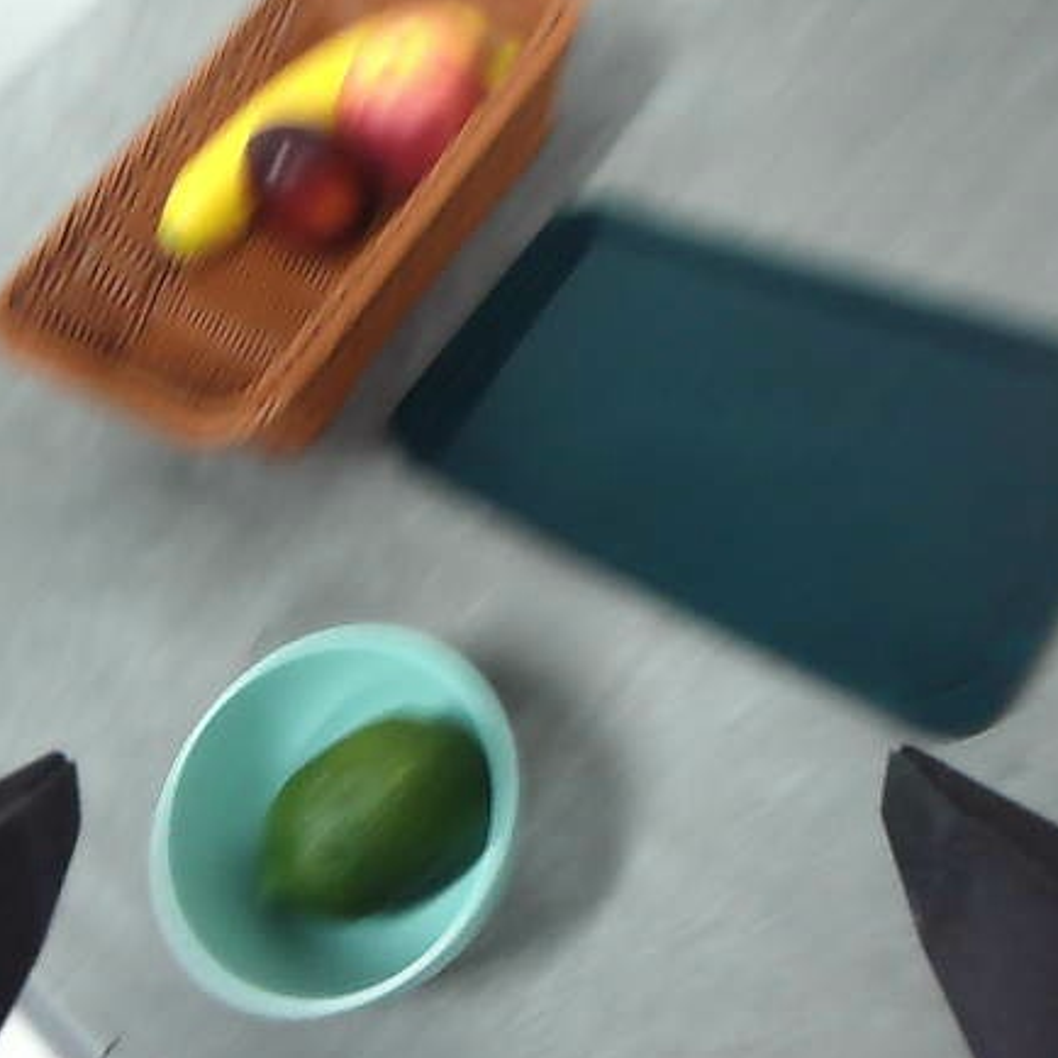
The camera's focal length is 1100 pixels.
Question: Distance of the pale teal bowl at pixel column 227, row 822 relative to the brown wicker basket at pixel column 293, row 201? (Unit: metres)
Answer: 0.291 metres

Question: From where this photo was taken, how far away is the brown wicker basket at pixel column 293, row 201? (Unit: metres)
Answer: 0.518 metres

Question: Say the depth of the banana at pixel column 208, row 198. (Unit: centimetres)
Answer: 55.0 centimetres

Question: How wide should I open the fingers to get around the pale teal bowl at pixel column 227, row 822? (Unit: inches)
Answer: 4.5 inches

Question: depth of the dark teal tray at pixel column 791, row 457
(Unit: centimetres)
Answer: 42.1 centimetres

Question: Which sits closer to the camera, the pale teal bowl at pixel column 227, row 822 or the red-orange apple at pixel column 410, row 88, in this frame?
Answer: the pale teal bowl

